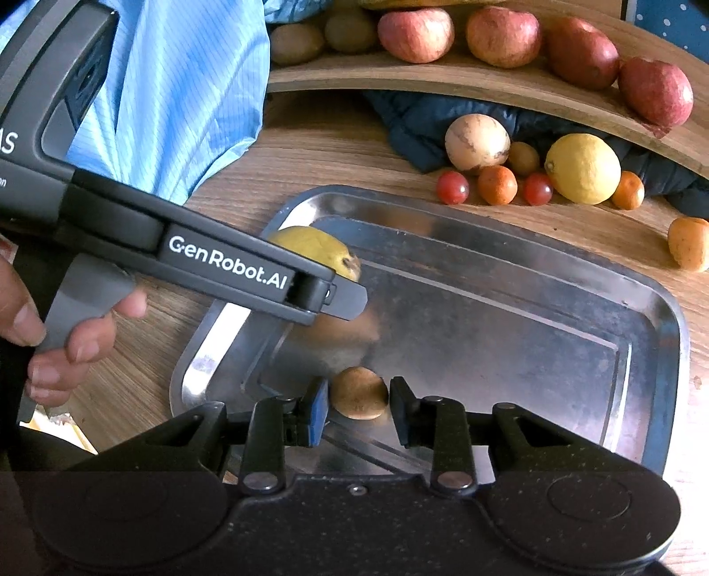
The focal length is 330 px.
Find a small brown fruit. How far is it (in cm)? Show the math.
Location: (359, 392)
Opposite edges: (359, 366), (359, 419)
Apparent size = 419 − 366 = 53 px
True size ≈ 2.3 cm
Depth = focal length × true size / apparent size = 330 × 2.3 / 53 = 14.3 cm
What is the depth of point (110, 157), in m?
0.193
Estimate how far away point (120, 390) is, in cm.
19.9
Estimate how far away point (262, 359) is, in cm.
19.2
